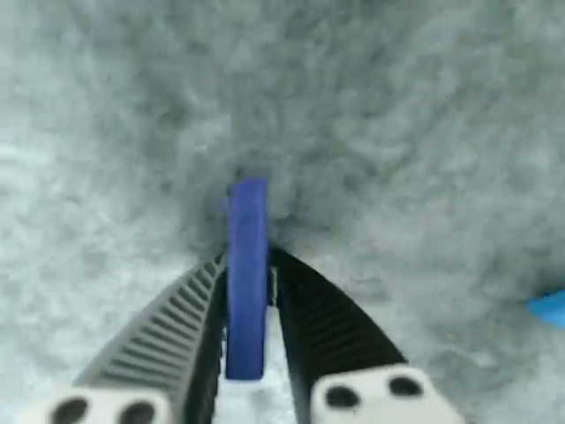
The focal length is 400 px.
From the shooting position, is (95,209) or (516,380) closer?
(95,209)

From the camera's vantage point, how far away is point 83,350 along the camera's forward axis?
153mm

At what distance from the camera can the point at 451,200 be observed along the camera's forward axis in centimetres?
12.2

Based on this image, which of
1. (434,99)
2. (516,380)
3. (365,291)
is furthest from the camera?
(516,380)

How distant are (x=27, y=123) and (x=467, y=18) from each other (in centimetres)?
10.3

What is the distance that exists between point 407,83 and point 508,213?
6.1 cm

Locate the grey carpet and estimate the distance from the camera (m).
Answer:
(397, 132), 0.107 m

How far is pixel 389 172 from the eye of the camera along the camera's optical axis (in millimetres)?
115

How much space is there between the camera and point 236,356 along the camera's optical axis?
10.4 cm

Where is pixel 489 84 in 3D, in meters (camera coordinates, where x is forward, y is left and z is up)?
(0.100, -0.053, 0.031)

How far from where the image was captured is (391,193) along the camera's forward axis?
11.9 centimetres

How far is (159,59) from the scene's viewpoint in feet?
0.29

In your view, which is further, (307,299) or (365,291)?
(365,291)

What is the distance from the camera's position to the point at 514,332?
17.7 cm

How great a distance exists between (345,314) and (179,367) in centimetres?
4.0

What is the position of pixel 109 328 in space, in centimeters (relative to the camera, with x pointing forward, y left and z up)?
(14.6, 5.9, -4.3)

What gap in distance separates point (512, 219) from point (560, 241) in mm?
26

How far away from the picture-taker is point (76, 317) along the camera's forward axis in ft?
0.47
